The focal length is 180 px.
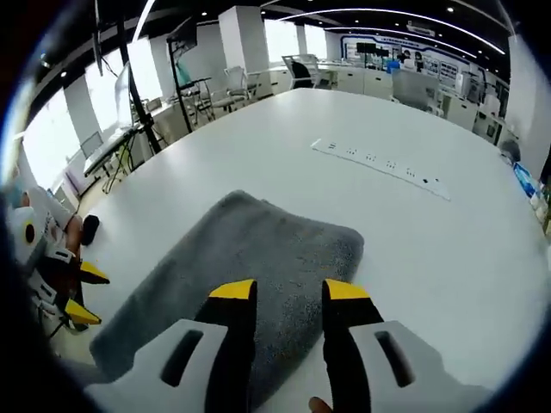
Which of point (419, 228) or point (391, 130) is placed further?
point (391, 130)

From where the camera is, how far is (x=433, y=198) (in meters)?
0.224

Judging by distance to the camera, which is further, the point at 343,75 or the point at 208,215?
the point at 343,75

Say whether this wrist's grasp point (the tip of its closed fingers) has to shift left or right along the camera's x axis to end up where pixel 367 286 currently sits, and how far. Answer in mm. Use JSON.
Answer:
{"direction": "right", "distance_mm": 72}

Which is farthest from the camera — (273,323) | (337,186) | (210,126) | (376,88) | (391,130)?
(376,88)

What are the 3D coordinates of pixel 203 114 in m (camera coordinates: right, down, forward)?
(-1.435, -1.530, 2.720)

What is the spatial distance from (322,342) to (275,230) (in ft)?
0.424

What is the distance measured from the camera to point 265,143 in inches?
15.70

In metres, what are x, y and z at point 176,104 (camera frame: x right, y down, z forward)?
(-1.216, -1.074, 1.555)

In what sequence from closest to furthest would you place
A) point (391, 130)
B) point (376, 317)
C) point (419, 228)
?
1. point (376, 317)
2. point (419, 228)
3. point (391, 130)

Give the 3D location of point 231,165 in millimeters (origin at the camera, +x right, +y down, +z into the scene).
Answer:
(-108, -70, 349)

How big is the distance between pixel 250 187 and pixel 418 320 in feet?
0.972

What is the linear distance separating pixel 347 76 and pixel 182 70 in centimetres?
211.4

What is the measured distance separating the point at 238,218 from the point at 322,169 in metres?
0.168

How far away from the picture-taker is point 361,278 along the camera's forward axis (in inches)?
6.48

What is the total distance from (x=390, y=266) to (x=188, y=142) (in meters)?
0.595

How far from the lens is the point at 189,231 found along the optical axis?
0.210 metres

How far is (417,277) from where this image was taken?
0.488ft

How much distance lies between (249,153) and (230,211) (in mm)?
187

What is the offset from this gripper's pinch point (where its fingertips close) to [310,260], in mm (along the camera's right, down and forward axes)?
(13, 2, 40)

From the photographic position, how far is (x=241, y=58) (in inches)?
120.76

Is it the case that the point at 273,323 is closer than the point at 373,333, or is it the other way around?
the point at 373,333

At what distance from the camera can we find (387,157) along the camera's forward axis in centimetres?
31.3

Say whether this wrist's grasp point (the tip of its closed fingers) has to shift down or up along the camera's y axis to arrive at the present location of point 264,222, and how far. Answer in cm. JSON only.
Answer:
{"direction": "up", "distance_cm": 3.0}

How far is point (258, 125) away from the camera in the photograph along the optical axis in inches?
19.54

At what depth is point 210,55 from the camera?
3.128 metres

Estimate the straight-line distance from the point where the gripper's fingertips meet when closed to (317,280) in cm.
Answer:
3.4
